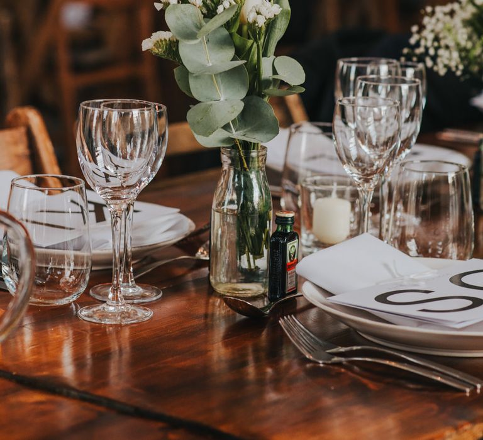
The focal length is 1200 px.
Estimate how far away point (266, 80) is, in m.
1.18
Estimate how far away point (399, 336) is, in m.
1.05
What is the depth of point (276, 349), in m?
1.07
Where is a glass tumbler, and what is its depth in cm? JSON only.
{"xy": [54, 235], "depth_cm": 110.9}
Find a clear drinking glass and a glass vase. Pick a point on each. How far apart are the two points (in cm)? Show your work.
Clear drinking glass: at (116, 180), depth ~ 112.7 cm
Glass vase: at (241, 225), depth ~ 118.2 cm
Offset in the image plane ~ 12.4 cm
Depth offset = 118.2 - 112.7 = 5.5 cm
Total distance = sqrt(offset in the image plane**2 + depth offset**2) = sqrt(12.4**2 + 5.5**2) = 13.6 cm
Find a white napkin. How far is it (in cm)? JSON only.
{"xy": [356, 265], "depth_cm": 118.0}
